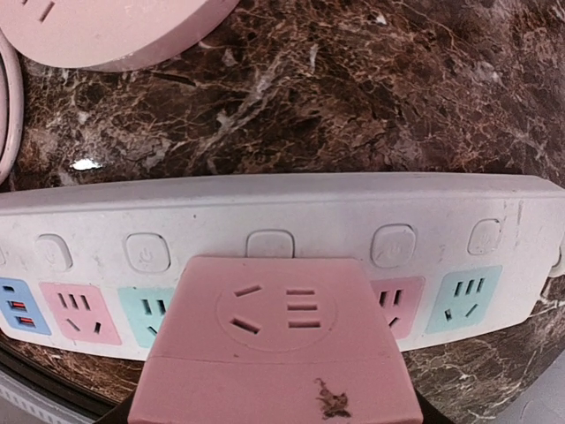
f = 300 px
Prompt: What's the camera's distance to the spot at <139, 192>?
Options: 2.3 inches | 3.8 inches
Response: 3.8 inches

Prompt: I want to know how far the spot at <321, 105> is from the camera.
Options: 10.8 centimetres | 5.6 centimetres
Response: 10.8 centimetres

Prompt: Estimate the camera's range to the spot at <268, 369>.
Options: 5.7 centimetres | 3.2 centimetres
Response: 5.7 centimetres

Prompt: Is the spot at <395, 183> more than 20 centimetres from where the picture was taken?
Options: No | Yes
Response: No

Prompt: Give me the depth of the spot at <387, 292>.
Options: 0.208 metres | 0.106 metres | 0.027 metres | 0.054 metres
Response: 0.106 metres

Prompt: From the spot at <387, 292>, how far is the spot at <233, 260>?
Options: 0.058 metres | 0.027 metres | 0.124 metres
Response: 0.058 metres

